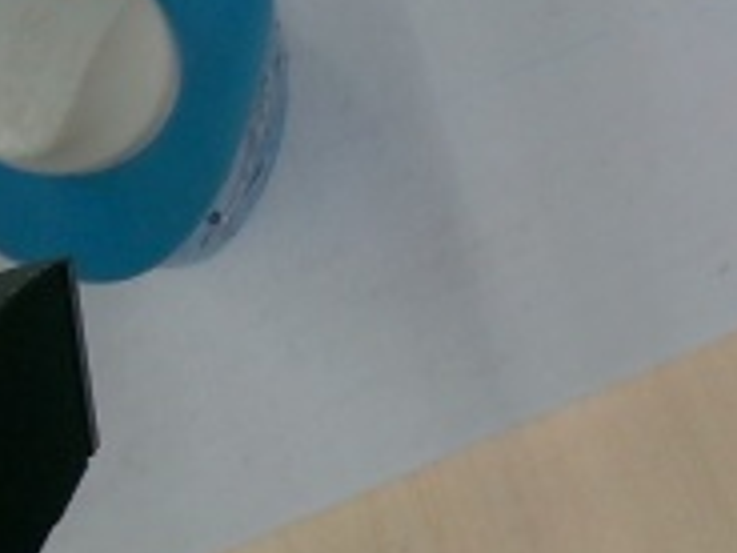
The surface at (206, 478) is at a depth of 32 centimetres.
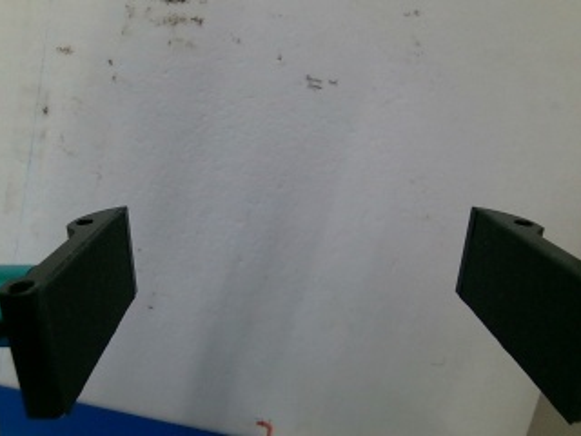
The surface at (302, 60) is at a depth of 20 centimetres.
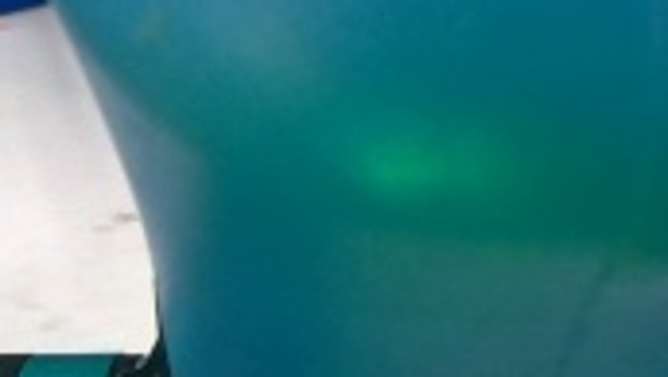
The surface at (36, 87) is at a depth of 42 centimetres.
